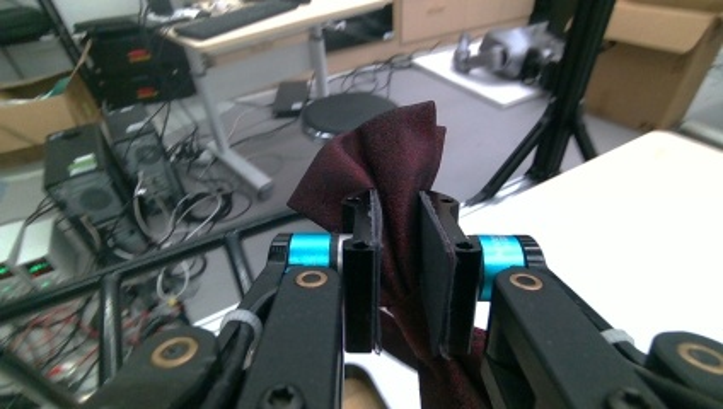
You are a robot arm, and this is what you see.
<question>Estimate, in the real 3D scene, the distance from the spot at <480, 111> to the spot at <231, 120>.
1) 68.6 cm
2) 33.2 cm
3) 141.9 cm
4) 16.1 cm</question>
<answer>3) 141.9 cm</answer>
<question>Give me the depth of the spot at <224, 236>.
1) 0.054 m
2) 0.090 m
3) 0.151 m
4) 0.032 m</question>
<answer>3) 0.151 m</answer>
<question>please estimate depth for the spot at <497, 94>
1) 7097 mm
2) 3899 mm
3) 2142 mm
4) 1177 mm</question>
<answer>3) 2142 mm</answer>
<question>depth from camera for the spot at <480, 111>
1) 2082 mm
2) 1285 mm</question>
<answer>1) 2082 mm</answer>
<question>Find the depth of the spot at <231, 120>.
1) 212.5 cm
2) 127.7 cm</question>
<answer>1) 212.5 cm</answer>
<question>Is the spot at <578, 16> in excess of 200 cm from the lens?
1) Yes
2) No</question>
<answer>2) No</answer>
